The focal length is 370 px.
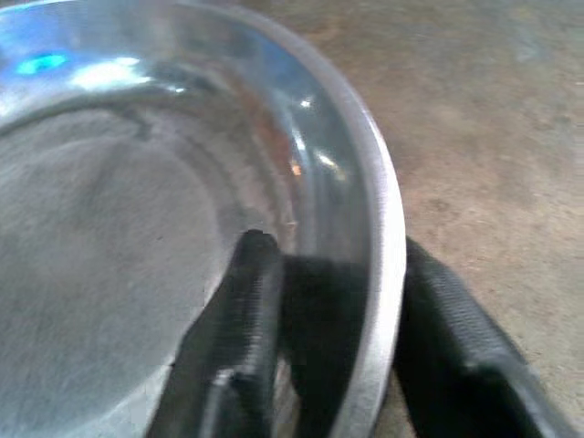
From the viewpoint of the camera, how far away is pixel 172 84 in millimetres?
145

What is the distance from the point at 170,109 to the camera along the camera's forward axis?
5.69 inches

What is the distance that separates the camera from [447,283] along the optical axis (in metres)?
0.070

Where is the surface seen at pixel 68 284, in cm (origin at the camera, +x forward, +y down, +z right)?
(11.5, 2.2, -7.0)

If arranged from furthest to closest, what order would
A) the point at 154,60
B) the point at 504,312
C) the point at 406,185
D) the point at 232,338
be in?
the point at 154,60 → the point at 406,185 → the point at 504,312 → the point at 232,338

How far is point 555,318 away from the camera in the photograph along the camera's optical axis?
0.099 m

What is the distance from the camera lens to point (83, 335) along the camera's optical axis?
0.106 m

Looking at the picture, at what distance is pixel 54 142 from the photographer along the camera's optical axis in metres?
0.145

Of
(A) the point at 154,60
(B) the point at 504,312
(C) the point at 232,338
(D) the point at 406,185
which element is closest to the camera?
(C) the point at 232,338

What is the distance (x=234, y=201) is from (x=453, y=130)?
0.270ft

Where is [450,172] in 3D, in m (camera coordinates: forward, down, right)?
(0.124, -0.014, 0.053)

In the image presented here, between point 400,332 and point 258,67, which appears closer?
point 400,332

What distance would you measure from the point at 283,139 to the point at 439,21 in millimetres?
101

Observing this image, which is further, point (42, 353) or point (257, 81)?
point (257, 81)

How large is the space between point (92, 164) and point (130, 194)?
2.3 cm

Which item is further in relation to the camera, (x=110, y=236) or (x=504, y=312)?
(x=110, y=236)

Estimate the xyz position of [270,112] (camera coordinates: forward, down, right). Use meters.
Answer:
(0.127, -0.035, -0.007)

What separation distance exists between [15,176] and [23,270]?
42mm

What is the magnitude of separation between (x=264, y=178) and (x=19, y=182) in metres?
0.093

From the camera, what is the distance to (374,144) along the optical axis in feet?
0.297

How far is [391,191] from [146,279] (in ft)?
0.256

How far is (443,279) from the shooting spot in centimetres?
7.1

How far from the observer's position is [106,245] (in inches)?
4.78
